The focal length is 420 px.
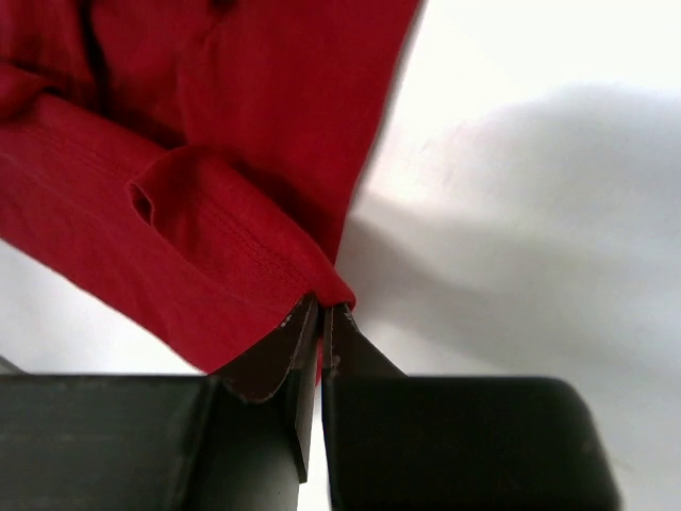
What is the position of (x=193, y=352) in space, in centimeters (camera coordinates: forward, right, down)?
(26.6, -9.5, 5.8)

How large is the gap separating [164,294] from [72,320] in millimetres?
174

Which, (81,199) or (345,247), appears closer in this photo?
(345,247)

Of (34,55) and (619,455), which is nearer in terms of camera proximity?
(619,455)

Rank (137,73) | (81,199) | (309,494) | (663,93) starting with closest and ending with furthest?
(663,93)
(137,73)
(81,199)
(309,494)

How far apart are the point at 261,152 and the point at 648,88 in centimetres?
14.6

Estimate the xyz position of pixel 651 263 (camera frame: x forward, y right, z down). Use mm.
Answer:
(144, 109, 1)

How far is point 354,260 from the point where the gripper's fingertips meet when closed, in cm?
5.6

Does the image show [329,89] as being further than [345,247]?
No

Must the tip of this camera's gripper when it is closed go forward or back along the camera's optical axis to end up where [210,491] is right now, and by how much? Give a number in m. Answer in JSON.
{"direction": "back", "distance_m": 0.106}

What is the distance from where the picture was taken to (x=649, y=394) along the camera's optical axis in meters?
0.16

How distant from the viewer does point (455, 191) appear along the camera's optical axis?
0.17 m

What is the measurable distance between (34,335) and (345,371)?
46.7 centimetres

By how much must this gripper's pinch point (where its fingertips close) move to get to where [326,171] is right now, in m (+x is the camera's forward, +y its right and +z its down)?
(0.034, 0.000, -0.056)

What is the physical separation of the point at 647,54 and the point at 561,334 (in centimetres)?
10.2

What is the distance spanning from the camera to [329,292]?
0.15 metres

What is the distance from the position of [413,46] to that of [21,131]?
0.23 metres

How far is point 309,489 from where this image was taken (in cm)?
29.9

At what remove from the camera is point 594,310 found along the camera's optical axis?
15.9 cm

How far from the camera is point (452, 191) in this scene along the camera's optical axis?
0.17 meters

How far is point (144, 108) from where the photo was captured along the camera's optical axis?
0.716 feet

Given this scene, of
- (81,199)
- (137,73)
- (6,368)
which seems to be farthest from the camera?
(6,368)

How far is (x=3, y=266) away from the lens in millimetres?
390

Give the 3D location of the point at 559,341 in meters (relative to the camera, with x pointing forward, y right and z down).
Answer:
(0.170, 0.090, 0.033)

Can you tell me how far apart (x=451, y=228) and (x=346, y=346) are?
0.09 metres

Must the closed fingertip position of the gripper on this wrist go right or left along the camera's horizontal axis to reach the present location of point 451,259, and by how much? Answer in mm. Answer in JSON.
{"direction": "right", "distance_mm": 54}

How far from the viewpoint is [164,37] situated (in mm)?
194
